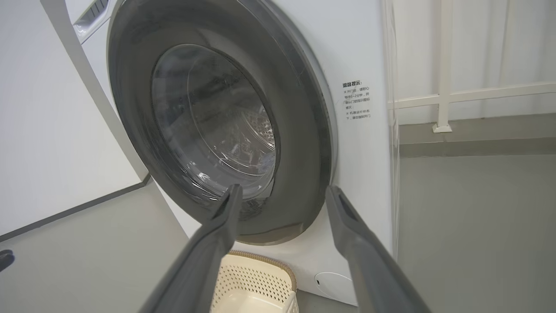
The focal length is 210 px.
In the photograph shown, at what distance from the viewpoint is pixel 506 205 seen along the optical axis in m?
0.575

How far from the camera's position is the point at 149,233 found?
0.918m

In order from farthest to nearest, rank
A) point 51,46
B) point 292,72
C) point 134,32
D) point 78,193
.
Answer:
point 78,193
point 51,46
point 134,32
point 292,72

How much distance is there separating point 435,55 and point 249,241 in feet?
3.020

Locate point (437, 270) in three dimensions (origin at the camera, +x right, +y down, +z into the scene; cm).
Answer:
(36.6, 26.3, 47.2)

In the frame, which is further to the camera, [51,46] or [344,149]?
[51,46]

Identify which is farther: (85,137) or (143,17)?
(85,137)

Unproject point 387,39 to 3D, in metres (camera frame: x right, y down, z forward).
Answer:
(0.114, -0.121, 0.216)

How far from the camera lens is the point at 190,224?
1.939ft

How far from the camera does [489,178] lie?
69.2 centimetres

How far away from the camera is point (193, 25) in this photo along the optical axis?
27.4cm

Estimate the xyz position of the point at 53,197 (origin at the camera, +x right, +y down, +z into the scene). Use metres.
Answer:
(-1.494, 0.275, 1.348)

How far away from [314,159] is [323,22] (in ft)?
0.494

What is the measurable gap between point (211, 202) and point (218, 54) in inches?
11.56

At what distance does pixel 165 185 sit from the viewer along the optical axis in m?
0.486

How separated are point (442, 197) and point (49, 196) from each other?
215.5 centimetres

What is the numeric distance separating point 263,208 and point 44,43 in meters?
1.679

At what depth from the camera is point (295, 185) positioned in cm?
30.2

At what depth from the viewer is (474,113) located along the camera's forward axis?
0.870 metres

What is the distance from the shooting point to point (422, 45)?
2.567ft

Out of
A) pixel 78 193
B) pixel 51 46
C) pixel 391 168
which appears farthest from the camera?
pixel 78 193

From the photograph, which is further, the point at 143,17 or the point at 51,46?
the point at 51,46

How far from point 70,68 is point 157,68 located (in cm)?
138.1
